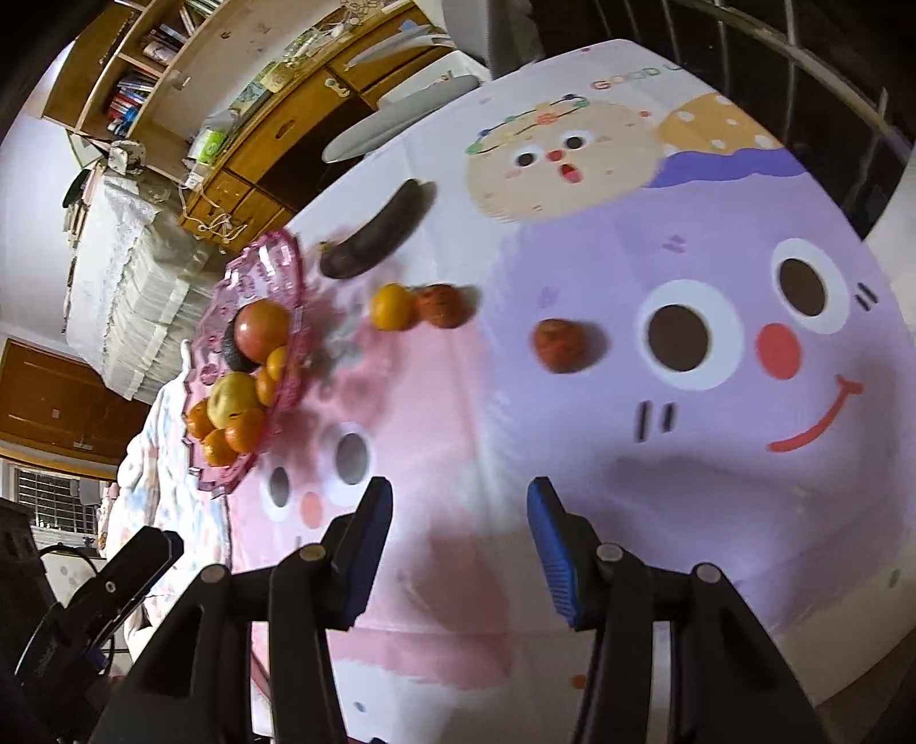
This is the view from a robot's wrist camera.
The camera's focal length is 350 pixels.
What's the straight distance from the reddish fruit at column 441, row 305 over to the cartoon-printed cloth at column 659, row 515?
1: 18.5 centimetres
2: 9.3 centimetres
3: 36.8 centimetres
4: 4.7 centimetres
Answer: 1
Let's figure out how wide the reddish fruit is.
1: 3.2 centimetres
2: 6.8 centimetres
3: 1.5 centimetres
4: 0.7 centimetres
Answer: 1
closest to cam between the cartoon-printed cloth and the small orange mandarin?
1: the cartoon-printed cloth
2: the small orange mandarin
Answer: 1
